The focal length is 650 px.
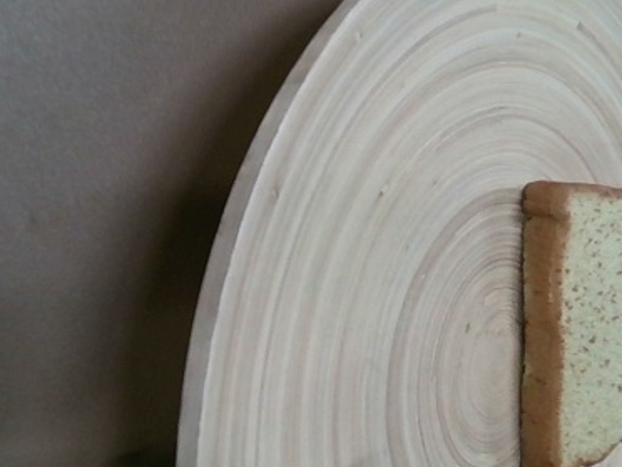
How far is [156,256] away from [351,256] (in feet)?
0.165

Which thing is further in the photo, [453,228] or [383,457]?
[453,228]

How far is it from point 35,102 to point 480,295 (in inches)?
6.20

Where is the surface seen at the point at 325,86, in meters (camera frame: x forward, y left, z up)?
(0.143, -0.003, 0.032)

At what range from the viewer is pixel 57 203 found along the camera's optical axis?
5.76 inches

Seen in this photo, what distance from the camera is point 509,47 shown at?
214 millimetres

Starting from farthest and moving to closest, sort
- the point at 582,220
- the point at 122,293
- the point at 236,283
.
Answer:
the point at 582,220 > the point at 122,293 > the point at 236,283

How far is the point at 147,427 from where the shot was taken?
0.163 metres

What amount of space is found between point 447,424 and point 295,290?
10.1 centimetres

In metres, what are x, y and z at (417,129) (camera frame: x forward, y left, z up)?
(0.188, -0.031, 0.030)

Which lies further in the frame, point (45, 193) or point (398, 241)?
point (398, 241)

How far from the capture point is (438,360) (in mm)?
215

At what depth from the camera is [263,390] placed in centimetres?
14.4

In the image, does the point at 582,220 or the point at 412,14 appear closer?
the point at 412,14

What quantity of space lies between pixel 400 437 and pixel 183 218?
98 millimetres

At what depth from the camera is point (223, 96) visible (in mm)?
174

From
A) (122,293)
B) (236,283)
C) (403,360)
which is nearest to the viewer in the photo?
(236,283)

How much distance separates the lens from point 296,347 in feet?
0.511

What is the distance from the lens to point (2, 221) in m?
0.139

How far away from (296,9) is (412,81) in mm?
41

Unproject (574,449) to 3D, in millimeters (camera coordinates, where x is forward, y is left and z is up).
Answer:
(243, -102, -84)

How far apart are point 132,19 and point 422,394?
140 mm

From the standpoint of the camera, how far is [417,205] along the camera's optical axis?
0.198m
